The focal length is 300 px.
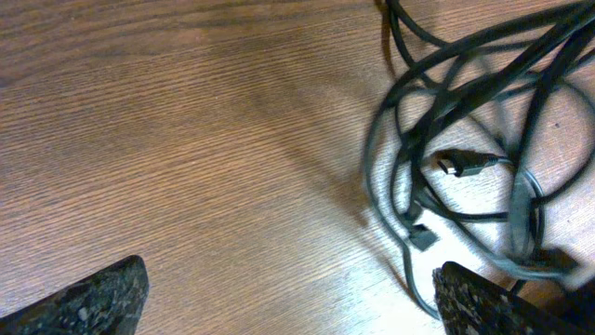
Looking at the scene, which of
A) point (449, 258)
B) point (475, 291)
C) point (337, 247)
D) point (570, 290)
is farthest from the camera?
point (570, 290)

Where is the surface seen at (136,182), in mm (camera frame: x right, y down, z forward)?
(-92, 8, 171)

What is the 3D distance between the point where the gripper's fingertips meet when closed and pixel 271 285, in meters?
0.12

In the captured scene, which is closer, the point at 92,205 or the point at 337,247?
the point at 92,205

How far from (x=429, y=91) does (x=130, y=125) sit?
207 millimetres

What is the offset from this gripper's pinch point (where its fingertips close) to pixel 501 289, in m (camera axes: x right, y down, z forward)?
(0.050, -0.004, -0.023)

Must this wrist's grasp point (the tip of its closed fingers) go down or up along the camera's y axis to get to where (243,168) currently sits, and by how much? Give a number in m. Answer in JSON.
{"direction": "up", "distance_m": 0.033}

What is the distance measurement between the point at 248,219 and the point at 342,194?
0.07 metres

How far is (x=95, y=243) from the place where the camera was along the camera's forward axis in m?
0.17

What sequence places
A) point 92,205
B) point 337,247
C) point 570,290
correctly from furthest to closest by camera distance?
point 570,290 > point 337,247 > point 92,205

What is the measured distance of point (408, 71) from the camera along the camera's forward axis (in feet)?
0.73

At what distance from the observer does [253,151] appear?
191 millimetres

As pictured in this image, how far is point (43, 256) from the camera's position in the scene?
159 millimetres

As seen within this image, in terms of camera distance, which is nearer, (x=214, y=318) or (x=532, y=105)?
(x=214, y=318)

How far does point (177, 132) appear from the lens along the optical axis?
0.18m

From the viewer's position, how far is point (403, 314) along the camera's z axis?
23.7cm

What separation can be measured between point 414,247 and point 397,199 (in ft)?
0.14

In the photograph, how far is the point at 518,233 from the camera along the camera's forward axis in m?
0.27

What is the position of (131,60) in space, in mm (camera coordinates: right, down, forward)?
(-92, -59, 166)

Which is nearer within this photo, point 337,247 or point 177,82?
point 177,82

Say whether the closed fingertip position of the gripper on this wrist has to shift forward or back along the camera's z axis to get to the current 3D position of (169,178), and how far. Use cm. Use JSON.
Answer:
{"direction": "forward", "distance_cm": 8.1}

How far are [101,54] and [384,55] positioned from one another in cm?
17.8

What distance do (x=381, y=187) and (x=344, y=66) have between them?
91mm

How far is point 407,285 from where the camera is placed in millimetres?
236

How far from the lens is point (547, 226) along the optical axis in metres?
0.28

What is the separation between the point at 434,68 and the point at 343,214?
0.13 meters

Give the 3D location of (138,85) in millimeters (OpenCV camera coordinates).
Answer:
(-90, -46, 168)
